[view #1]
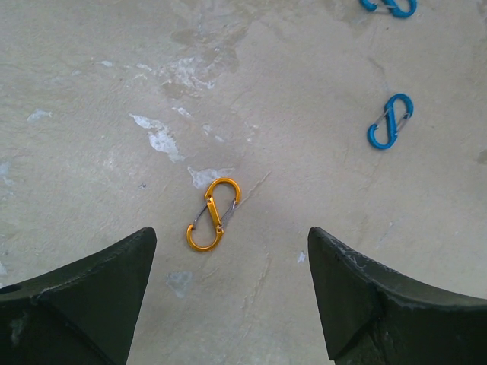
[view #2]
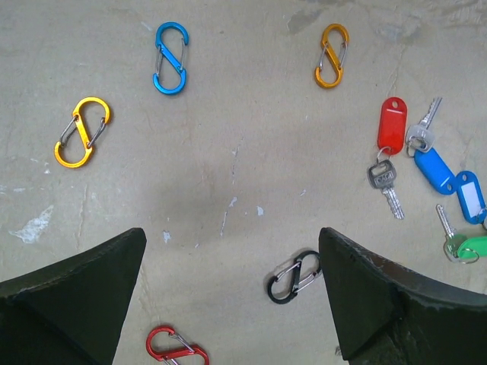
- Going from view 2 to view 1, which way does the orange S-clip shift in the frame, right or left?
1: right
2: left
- 1: right
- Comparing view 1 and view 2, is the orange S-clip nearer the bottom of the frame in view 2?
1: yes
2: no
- 2: no
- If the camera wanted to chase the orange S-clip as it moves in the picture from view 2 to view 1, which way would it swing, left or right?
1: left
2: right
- 2: right
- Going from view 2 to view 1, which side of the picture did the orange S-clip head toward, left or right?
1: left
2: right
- 2: right
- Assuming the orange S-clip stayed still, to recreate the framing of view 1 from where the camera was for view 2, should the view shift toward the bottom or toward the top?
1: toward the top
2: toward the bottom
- 1: toward the top
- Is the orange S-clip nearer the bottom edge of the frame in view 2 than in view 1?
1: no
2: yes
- 1: no
